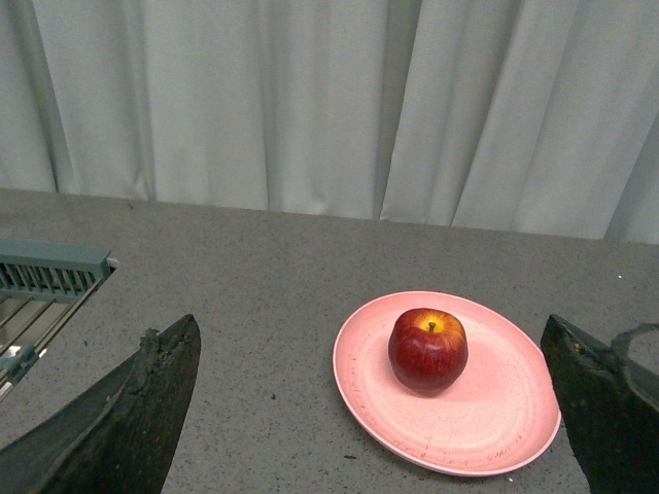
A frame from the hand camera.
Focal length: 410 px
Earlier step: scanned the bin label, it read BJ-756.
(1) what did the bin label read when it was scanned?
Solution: BJ-756
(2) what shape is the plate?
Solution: round
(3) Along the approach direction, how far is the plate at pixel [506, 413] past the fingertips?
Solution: 7 in
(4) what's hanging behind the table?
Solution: a pale curtain
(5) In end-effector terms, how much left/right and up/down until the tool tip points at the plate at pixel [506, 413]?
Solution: 6 in to the right, then 11 in down
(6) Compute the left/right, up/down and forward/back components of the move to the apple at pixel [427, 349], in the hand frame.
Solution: 3 in to the right, then 8 in down, then 8 in forward
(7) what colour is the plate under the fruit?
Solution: The plate is pink.
